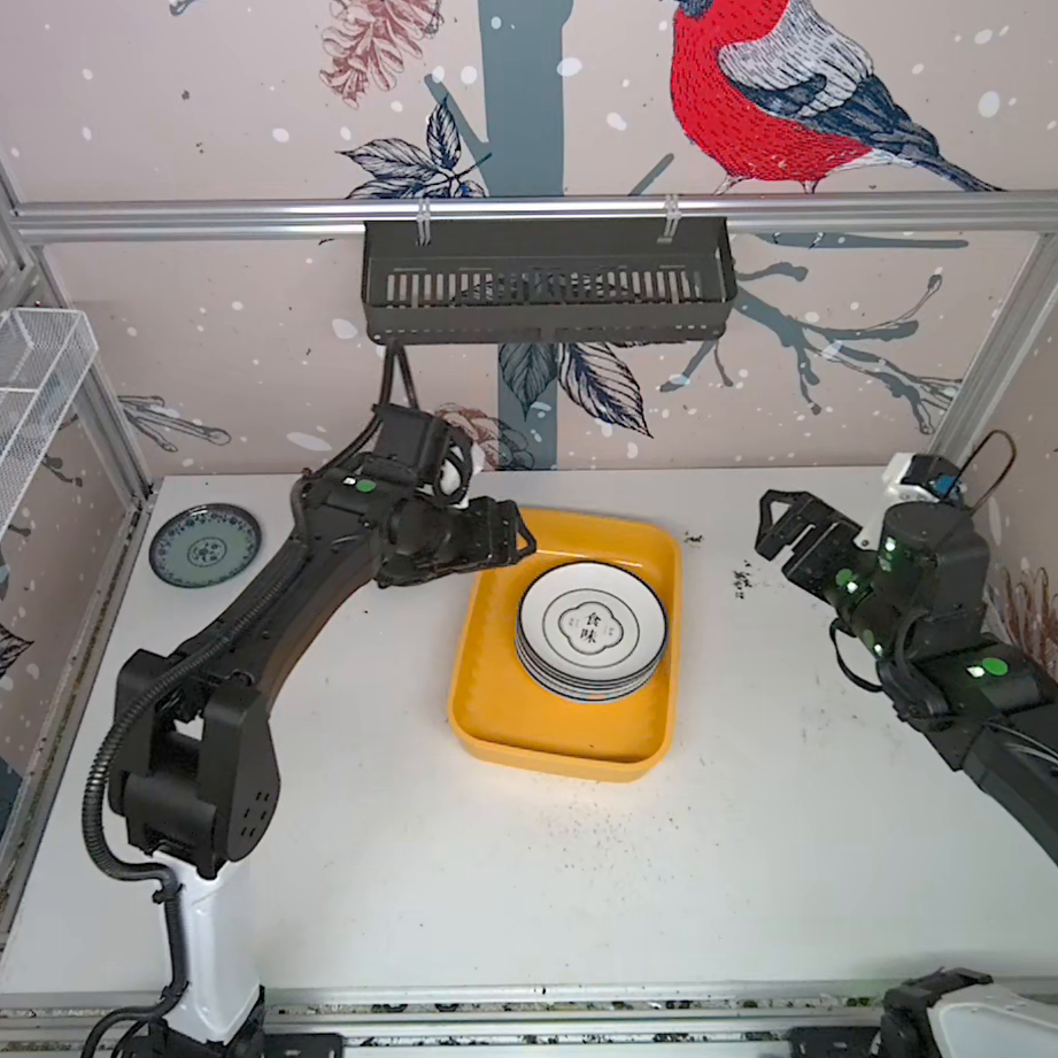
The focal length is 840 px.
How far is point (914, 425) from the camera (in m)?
1.212
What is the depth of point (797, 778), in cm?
94.0
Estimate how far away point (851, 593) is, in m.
0.655
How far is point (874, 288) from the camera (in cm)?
104.4
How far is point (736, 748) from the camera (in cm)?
95.4
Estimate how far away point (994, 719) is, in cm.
52.5
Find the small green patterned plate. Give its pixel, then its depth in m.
(207, 545), 1.151 m
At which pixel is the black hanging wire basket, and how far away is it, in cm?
(427, 280), 95.2 cm
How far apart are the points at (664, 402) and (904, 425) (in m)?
0.356
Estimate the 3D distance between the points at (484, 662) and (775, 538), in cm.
42.6
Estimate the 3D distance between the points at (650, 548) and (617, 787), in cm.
31.0
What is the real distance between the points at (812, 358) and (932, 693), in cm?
69.0
